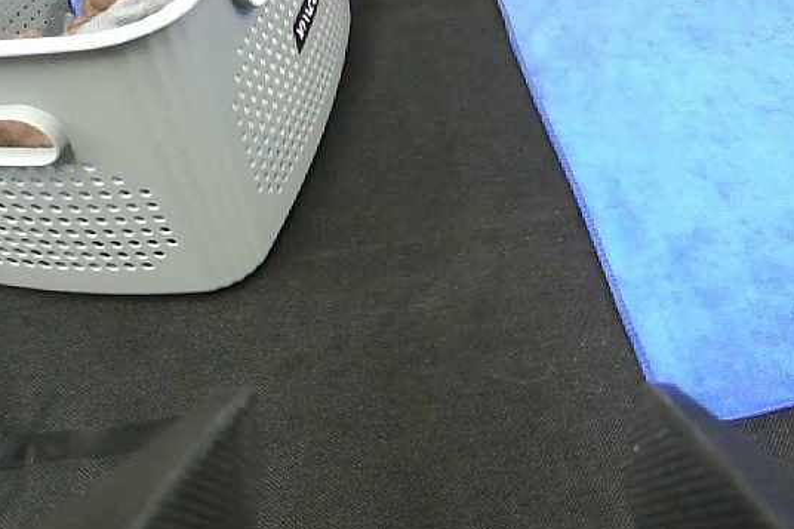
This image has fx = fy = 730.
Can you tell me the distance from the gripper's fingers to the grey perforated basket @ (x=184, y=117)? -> around 0.290 m
